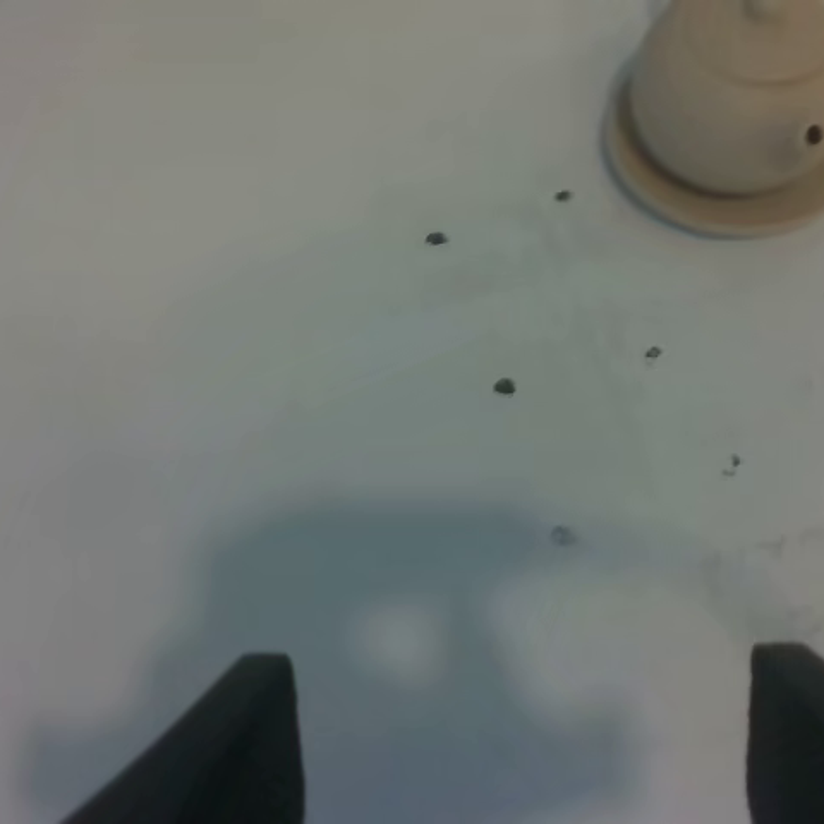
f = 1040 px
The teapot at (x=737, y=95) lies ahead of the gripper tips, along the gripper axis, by 294 mm.
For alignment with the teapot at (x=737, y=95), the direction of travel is right.
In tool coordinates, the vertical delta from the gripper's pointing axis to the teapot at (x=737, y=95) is 35 mm up.
